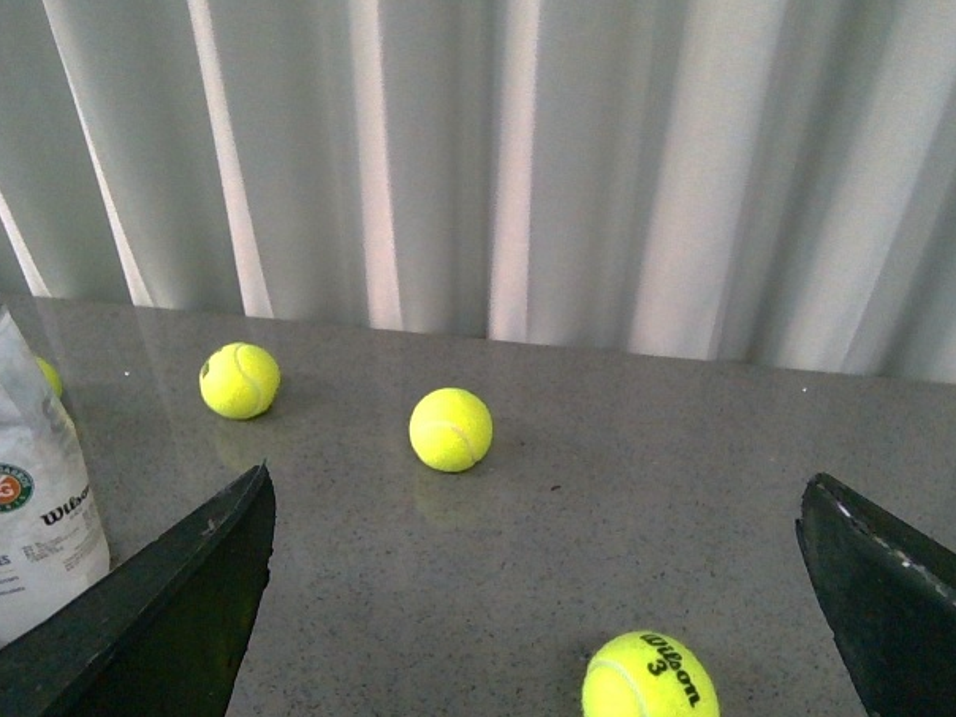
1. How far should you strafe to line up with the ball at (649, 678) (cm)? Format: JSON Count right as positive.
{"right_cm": 7}
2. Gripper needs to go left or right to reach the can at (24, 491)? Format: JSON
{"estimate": "left"}
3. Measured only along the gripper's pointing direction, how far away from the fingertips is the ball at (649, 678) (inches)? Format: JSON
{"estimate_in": 4}
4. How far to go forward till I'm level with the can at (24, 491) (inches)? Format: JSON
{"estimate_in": 6}
